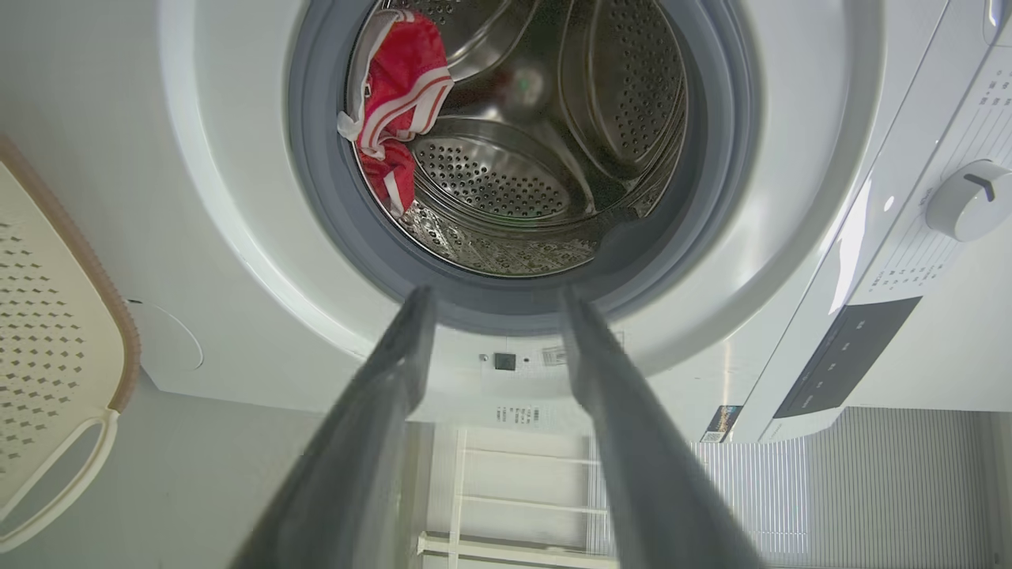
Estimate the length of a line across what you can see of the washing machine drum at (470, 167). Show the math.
True size ~ 34.5 cm
Endpoints: (297, 167), (742, 167)
Apparent size = 742 - 297 = 445 px
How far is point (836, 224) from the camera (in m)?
0.28
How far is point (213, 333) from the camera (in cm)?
41.2
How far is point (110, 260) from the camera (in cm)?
37.1
